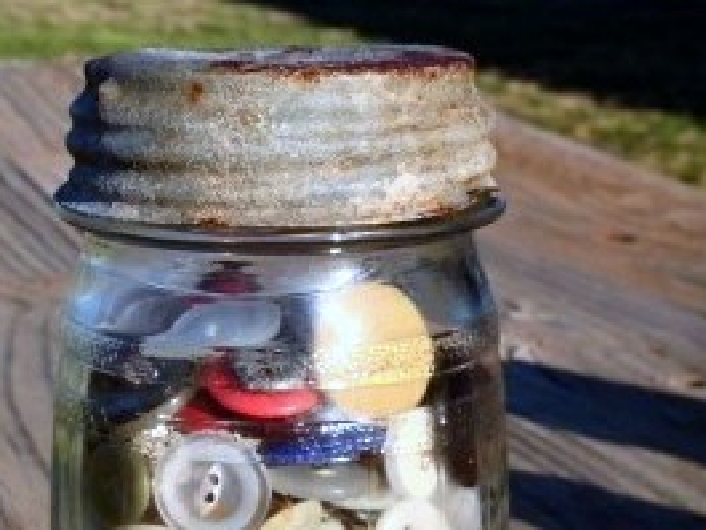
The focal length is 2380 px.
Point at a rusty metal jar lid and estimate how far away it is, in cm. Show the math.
Position in the image: (275, 142)
Edges: (67, 147), (488, 131)
Apparent span = sqrt((488 - 67)**2 + (147 - 131)**2) = 421 px
Physical span ~ 6.7 cm
Distance from the camera = focal length * physical span / apparent span = 2380 * 6.7 / 421 = 37.9 cm
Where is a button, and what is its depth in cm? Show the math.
Position in the image: (217, 328)
Edges: (142, 344), (278, 312)
Apparent span = sqrt((278 - 142)**2 + (344 - 312)**2) = 140 px
Physical span ~ 2.3 cm
Distance from the camera = focal length * physical span / apparent span = 2380 * 2.3 / 140 = 39.1 cm
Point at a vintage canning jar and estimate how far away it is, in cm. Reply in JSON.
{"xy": [278, 462], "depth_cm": 39.1}
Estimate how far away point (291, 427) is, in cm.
39.2
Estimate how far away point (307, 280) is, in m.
0.399
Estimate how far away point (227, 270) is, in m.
0.401
